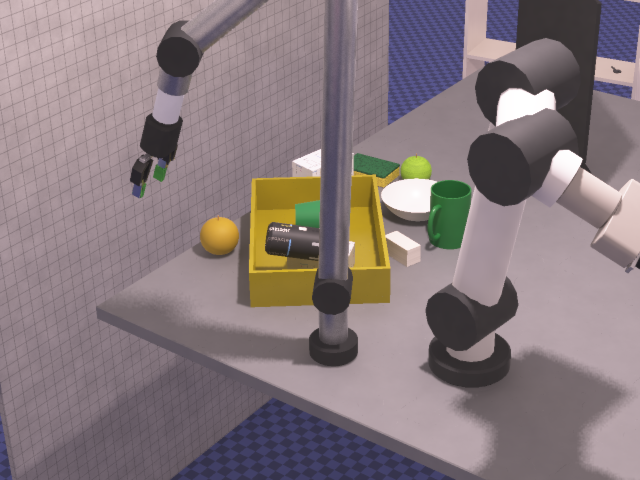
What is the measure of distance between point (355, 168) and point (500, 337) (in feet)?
2.334

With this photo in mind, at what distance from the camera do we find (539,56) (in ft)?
5.897

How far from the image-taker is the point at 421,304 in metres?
2.320

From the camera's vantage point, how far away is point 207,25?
184.9 cm

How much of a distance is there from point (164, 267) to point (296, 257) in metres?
0.286

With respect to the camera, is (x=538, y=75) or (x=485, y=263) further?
(x=485, y=263)

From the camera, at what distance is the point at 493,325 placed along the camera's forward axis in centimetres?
206.2

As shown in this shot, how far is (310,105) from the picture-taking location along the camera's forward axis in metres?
3.294

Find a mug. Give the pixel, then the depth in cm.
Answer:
(448, 213), 245.3 cm

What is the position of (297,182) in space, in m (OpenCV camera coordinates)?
(-0.047, -0.120, 2.613)

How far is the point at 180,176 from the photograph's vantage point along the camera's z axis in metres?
2.941

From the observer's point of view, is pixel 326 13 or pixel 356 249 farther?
pixel 356 249

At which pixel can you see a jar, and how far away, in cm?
(292, 241), 231.4 cm

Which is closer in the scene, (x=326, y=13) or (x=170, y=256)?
(x=326, y=13)

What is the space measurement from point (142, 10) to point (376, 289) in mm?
841

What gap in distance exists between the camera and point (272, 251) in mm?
2321

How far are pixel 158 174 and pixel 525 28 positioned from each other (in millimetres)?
1164

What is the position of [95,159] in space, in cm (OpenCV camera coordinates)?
(-48.4, -17.4, 269.0)

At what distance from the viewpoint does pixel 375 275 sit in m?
2.296
